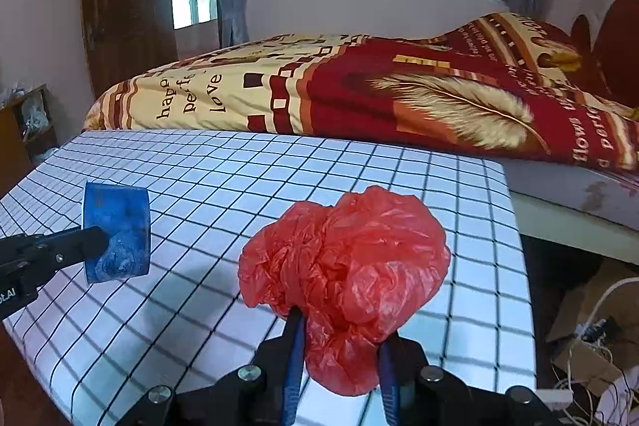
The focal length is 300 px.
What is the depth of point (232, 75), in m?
0.562
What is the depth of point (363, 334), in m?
0.094
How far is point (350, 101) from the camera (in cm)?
50.6
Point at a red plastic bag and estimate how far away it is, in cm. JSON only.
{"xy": [359, 264], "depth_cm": 9.6}
